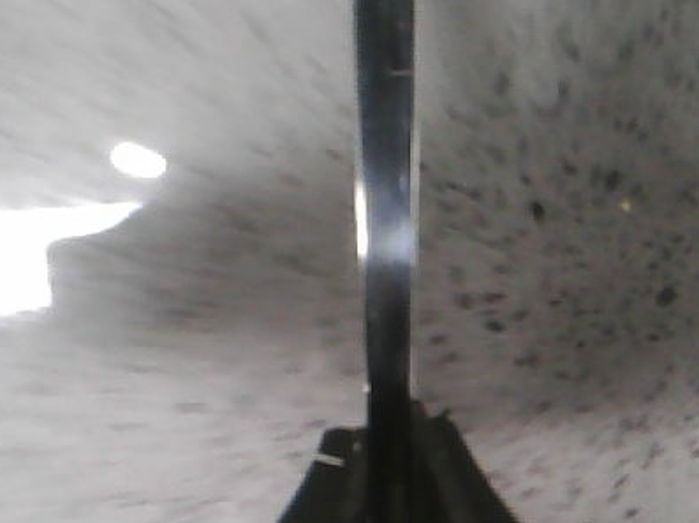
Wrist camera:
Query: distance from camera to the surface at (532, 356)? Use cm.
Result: Around 14.9 cm.
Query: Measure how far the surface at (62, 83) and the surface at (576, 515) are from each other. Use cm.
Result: Around 11.5 cm.
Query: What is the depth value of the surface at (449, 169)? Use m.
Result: Around 0.138 m.
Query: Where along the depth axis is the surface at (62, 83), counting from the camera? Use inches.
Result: Around 5.2 in.
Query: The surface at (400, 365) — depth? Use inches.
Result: Around 5.5 in.
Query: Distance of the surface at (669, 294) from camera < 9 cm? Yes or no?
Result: No.
